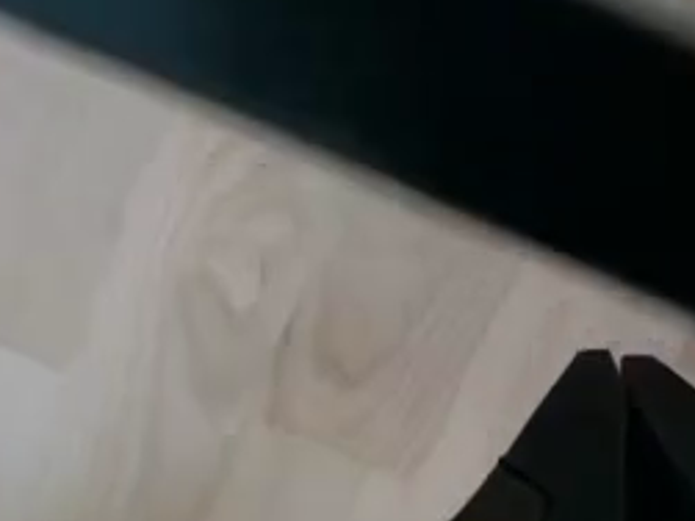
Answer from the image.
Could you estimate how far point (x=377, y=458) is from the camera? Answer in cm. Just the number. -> 23.9
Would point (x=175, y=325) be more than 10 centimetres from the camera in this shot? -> yes
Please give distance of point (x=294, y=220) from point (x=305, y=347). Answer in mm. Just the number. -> 33
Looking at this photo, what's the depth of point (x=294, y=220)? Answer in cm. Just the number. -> 23.1
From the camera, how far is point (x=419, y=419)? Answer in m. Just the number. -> 0.235
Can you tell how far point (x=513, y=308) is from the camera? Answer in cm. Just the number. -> 22.4
